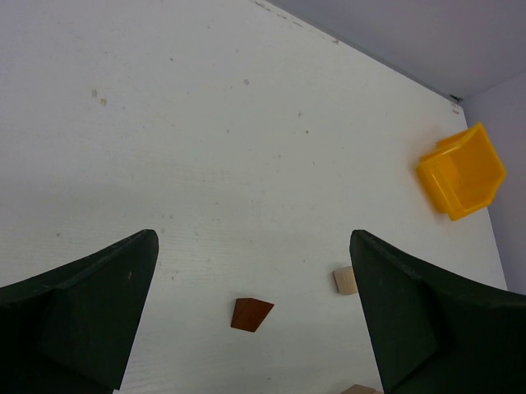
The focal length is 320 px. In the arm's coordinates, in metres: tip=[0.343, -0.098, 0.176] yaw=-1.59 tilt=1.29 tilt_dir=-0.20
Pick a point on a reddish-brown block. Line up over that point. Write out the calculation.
Reddish-brown block: pixel (251, 311)
Spot straight below the gripper: (151, 292)
Gap right in the image ≈ 0.097 m
Gap up in the image ≈ -0.014 m
Image right, in the arm's axes = (cos(yaw), sin(yaw)) = (cos(-1.59), sin(-1.59)) = (-0.019, -1.000)
Image up, in the arm's axes = (-sin(yaw), cos(yaw)) = (1.000, -0.019)
Move = gap right * image right + gap up * image up = 0.097 * (-0.019, -1.000) + (-0.014) * (1.000, -0.019) = (-0.016, -0.097) m
New position = tip + move = (0.343, -0.098) + (-0.016, -0.097) = (0.327, -0.195) m
Distance to move = sqrt((-0.016)^2 + (-0.097)^2) = 0.098 m
Already lined up (within 0.02 m)? 0.098 >= 0.02, so no
